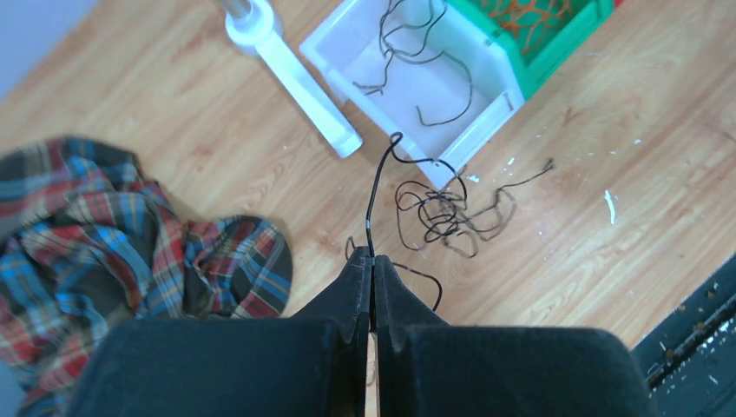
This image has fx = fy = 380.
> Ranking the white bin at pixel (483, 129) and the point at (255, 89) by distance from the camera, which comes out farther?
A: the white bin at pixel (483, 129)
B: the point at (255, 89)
B
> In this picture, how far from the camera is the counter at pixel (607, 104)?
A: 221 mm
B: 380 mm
B
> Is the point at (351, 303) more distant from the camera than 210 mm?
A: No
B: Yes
A
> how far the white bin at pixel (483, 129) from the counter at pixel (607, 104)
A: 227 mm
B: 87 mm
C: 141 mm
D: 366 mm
C
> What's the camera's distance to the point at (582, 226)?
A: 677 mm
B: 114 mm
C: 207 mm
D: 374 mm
D
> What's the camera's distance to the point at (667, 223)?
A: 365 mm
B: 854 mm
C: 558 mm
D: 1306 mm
A
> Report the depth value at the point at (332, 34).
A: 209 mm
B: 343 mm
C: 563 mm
B
